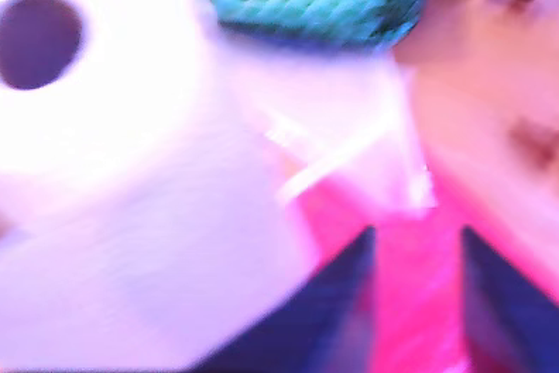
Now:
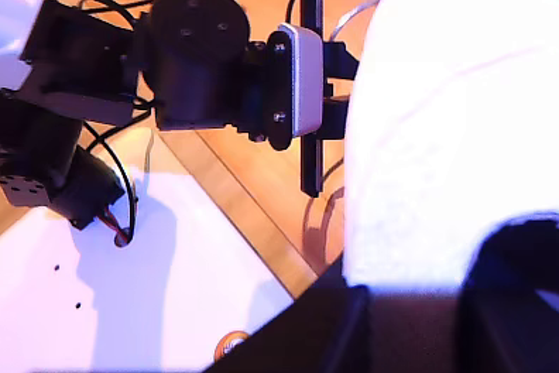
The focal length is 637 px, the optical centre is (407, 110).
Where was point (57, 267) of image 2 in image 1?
out of view
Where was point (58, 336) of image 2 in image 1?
out of view
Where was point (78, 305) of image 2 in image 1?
out of view
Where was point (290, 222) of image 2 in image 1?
out of view
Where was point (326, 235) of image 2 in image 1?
out of view
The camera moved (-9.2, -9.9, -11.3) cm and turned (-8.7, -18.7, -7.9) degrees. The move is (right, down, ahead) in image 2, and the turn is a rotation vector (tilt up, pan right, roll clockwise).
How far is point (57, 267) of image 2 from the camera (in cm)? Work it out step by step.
Match in image 1: out of view, so can't triangulate
Depth by eye ≈ 63.1 cm
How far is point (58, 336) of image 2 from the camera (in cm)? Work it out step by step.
Match in image 1: out of view, so can't triangulate
Depth by eye ≈ 58.8 cm
